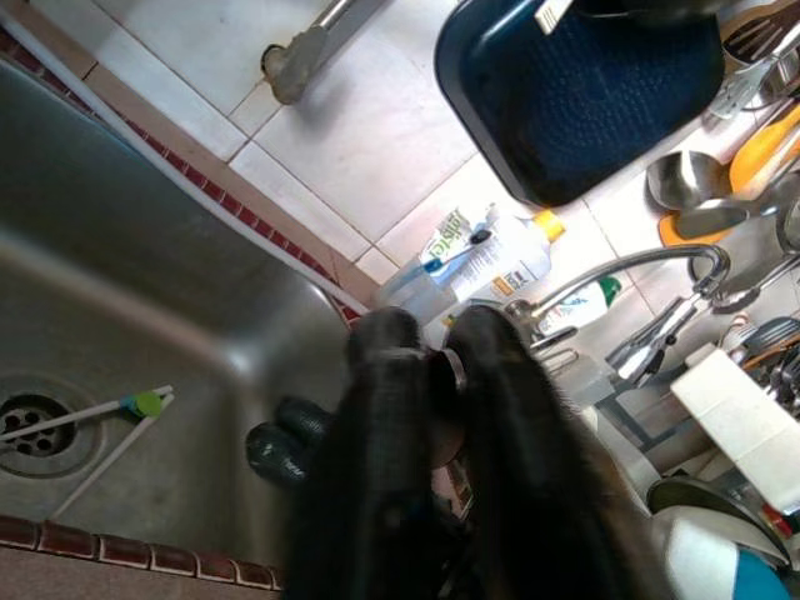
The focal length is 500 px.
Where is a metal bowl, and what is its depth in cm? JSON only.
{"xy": [688, 178], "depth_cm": 61.8}
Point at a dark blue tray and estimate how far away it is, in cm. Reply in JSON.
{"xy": [559, 109], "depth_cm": 51.7}
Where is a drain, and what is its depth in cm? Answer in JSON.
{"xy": [23, 411], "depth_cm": 35.1}
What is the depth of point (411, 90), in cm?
51.4
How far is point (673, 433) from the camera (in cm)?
102.8
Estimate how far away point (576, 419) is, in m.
0.072
